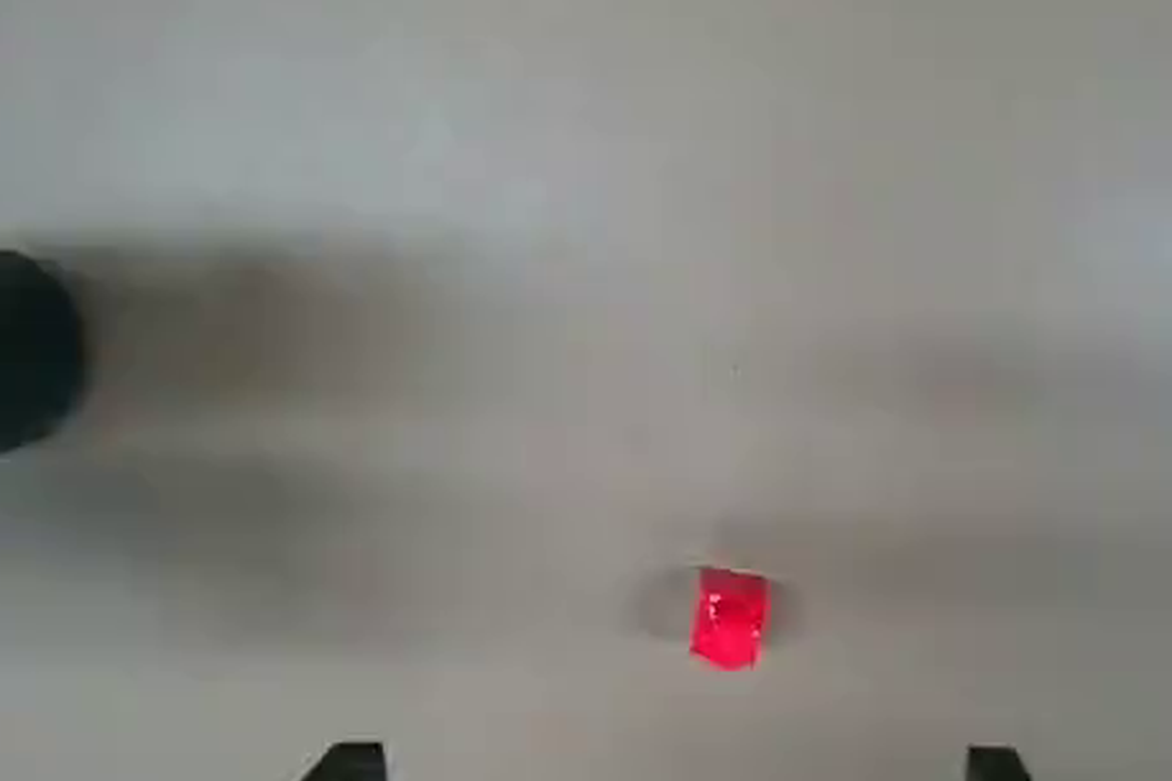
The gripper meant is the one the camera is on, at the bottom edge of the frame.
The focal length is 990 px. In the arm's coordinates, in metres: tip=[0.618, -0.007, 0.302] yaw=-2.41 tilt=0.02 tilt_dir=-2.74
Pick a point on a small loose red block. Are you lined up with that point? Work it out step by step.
Small loose red block: at (731, 616)
Where the gripper would land: (715, 463)
Error right in the image ≈ 0.007 m
Error up in the image ≈ -0.060 m
Image right, in the arm's axes = (cos(yaw), sin(yaw)) = (cos(-2.41), sin(-2.41)) = (-0.744, -0.668)
Image up, in the arm's axes = (-sin(yaw), cos(yaw)) = (0.668, -0.744)
Move = error right * image right + error up * image up = 0.007 * (-0.744, -0.668) + (-0.060) * (0.668, -0.744) = (-0.045, 0.040) m
Target = tip + move = (0.618, -0.007) + (-0.045, 0.040) = (0.573, 0.033) m
Distance to move = sqrt((-0.045)^2 + 0.040^2) = 0.060 m
Lined up (within 0.02 m)? 0.060 >= 0.02, so no
